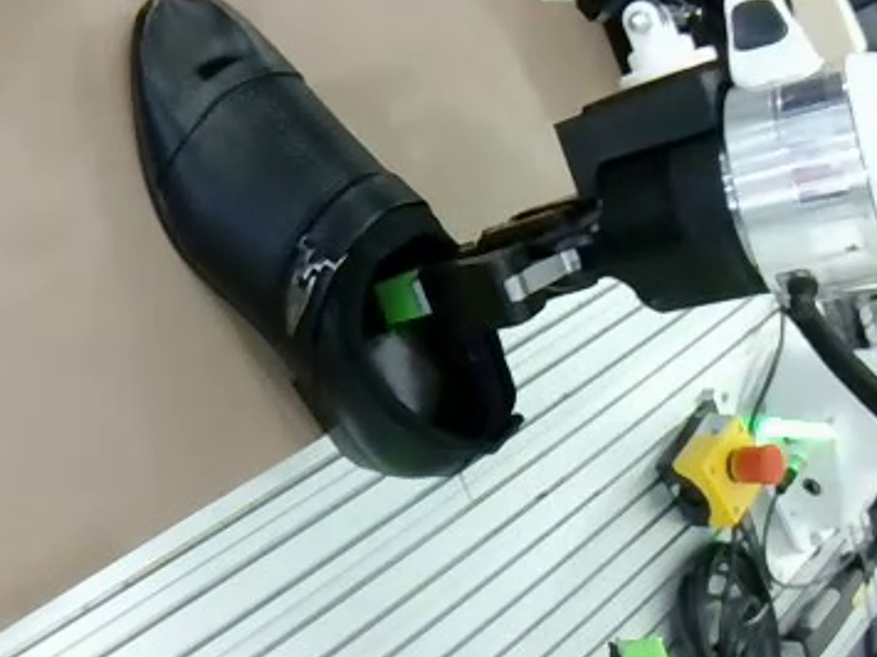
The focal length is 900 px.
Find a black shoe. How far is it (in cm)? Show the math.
Location: (282, 213)
Edge pixels: (228, 301), (387, 171)
Span in the image = sqrt((387 - 228)^2 + (301 - 171)^2) = 205 px
Real span ≈ 9.6 cm
Depth = focal length * real span / span in the image = 900 * 9.6 / 205 = 42.1 cm
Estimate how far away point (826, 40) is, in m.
0.763
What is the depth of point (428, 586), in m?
0.667
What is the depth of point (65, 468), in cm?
40.0
